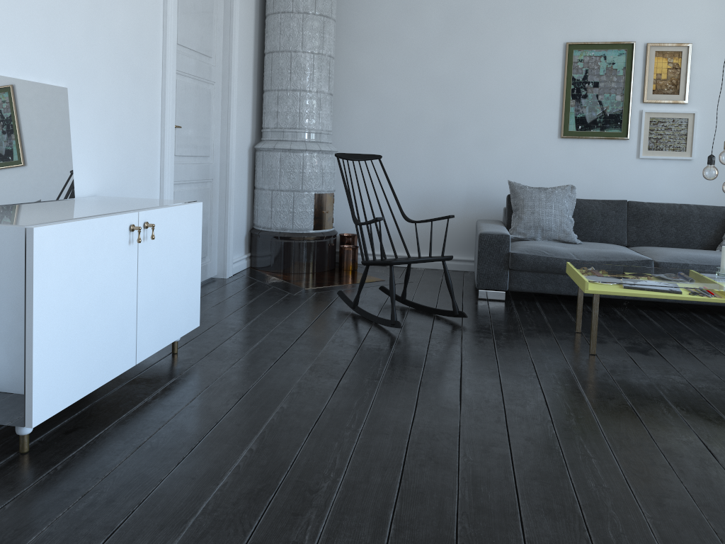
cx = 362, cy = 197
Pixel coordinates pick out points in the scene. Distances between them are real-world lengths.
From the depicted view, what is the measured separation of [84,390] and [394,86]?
13.3 ft

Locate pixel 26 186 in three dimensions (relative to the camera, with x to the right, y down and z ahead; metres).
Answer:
(-1.37, -0.04, 2.55)

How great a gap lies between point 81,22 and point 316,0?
2.51 metres

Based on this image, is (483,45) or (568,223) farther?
(483,45)

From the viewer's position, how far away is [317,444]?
211 cm

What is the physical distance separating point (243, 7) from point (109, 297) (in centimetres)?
331

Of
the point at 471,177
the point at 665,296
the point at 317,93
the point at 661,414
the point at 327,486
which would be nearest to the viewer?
the point at 327,486

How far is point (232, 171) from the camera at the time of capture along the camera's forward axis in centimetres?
484

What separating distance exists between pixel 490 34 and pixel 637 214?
1955mm

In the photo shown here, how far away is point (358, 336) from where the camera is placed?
3404mm

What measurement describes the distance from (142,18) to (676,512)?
3305 millimetres

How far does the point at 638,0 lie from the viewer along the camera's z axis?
5.23 m

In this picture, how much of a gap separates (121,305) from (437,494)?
132cm

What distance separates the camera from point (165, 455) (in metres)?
2.00

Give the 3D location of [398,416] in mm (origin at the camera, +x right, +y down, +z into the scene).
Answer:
(136, 832, 2368)

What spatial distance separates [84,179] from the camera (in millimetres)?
3012

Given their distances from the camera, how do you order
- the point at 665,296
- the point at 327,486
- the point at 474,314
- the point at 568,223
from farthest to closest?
the point at 568,223
the point at 474,314
the point at 665,296
the point at 327,486

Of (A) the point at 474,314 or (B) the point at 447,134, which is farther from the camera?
(B) the point at 447,134

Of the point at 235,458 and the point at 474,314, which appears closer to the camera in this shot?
the point at 235,458

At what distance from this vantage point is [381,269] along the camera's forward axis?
5.51 m

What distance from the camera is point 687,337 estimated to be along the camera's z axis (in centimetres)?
365

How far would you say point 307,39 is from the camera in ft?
16.8

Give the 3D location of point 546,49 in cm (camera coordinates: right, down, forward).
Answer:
(159, -127, 537)
